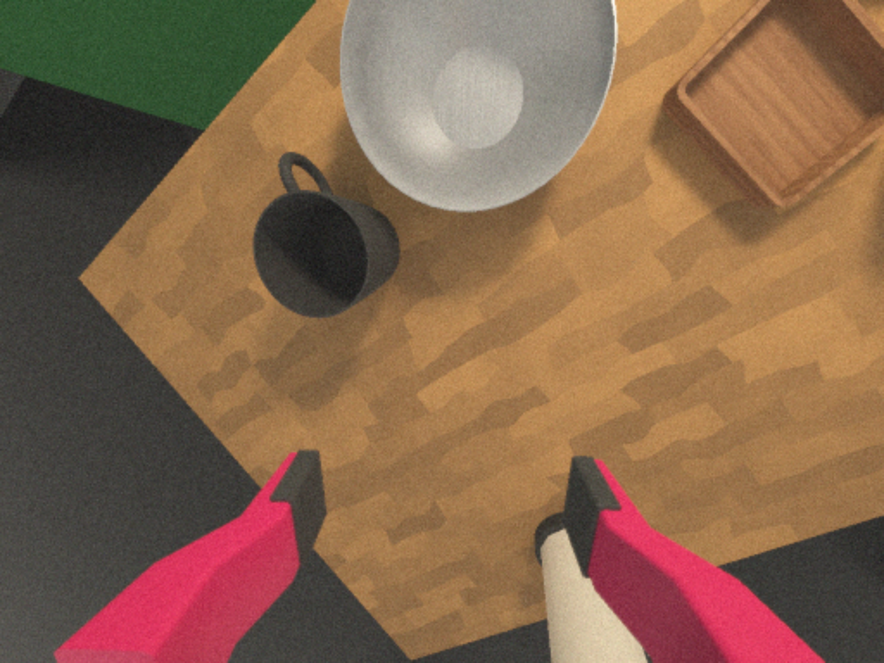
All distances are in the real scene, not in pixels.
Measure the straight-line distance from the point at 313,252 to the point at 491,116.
21 cm
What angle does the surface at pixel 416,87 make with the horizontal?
37 degrees
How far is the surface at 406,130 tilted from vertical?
48 degrees
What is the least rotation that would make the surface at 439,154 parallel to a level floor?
38 degrees
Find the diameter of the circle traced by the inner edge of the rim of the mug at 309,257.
9 cm
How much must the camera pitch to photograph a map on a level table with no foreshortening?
20 degrees
